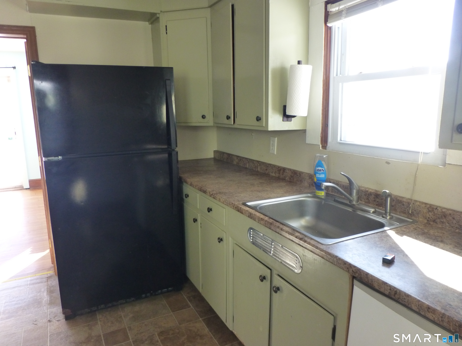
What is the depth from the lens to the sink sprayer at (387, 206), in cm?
147.7
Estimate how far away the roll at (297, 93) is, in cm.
191.7
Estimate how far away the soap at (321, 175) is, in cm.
185.8
